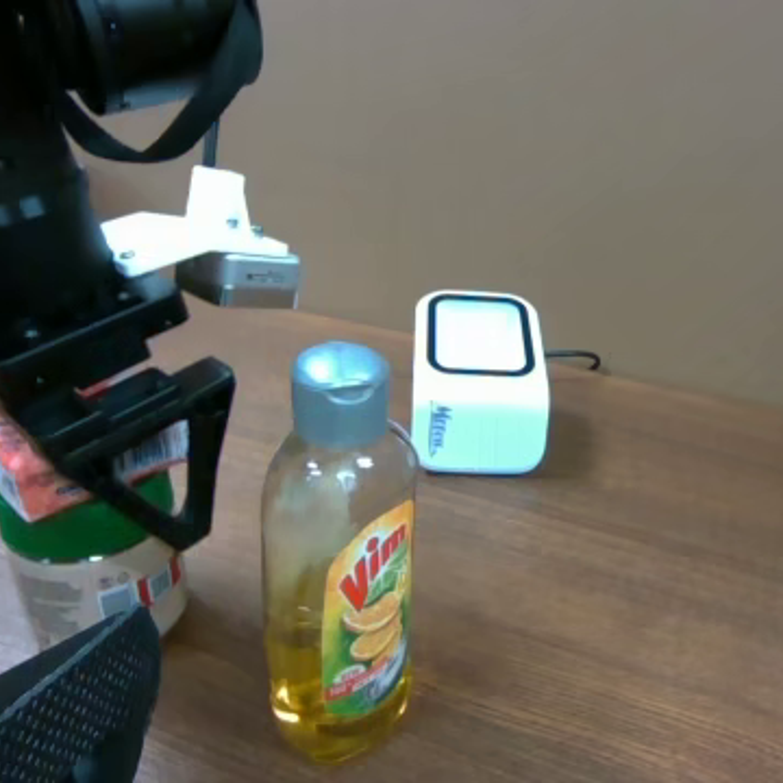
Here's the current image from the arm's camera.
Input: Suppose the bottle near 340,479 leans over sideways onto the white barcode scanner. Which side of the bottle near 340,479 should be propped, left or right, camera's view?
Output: Right
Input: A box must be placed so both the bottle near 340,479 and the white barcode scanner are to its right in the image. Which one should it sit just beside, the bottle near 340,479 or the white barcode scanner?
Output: The bottle
